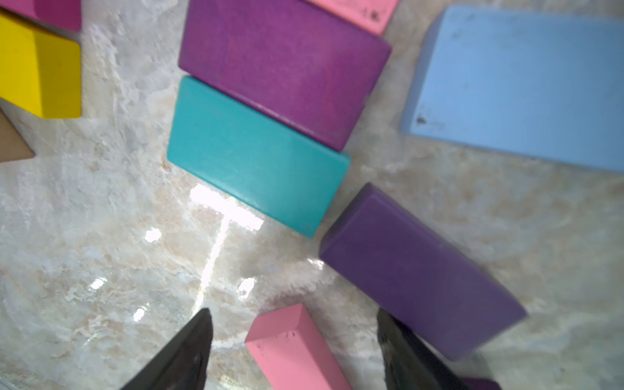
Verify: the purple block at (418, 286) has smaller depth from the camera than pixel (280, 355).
yes
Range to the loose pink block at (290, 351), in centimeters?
10 cm
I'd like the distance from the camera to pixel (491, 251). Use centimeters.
8 cm
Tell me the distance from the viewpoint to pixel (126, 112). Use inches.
4 in
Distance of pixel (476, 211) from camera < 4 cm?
no
